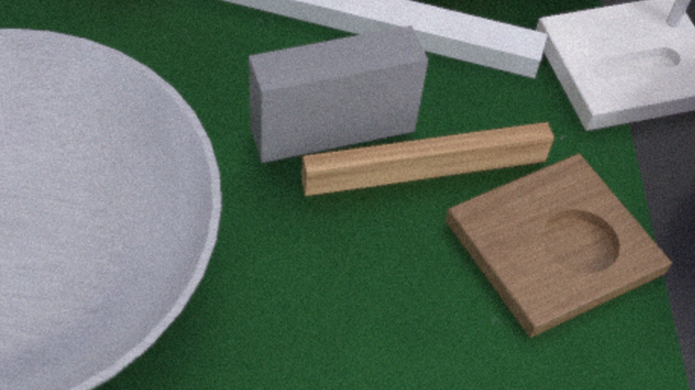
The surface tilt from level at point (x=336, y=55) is 0°.
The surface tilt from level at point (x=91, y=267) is 2°.
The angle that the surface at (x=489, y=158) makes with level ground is 90°.
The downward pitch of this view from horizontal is 53°.
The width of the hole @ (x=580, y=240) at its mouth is 3 centimetres.
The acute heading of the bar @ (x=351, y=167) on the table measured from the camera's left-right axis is 13°.
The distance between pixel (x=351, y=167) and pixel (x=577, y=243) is 10 centimetres.
